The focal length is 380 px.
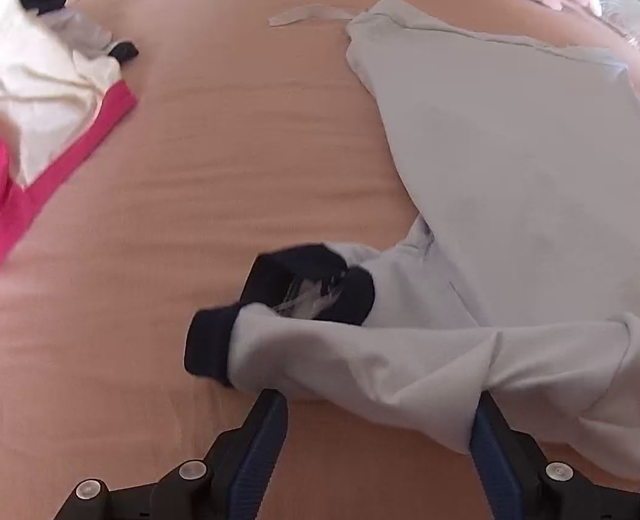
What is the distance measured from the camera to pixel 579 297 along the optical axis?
0.479ft

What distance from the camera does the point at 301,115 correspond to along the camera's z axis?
0.772ft

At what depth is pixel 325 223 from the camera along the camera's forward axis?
18.4 centimetres

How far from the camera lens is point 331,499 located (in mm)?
114

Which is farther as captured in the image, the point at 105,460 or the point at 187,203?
the point at 187,203

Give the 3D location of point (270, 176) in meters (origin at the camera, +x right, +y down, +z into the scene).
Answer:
(-0.027, -0.045, 0.202)

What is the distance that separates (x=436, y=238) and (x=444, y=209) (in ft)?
0.062

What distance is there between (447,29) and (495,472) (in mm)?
406

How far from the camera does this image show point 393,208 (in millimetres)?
189

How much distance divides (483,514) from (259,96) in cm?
27.7

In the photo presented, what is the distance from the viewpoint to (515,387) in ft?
0.313

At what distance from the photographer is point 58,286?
0.539 ft

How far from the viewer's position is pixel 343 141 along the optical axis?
220mm

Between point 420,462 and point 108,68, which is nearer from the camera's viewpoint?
point 420,462

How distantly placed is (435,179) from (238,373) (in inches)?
5.49

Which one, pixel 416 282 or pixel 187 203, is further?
pixel 187 203

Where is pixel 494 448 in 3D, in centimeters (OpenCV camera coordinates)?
(4.1, 4.5, 7.4)

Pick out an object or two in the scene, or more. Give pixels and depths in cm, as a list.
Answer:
- bed [195,186]: 19.9 cm
- shirt [551,199]: 18.2 cm
- sleeve [317,344]: 10.5 cm
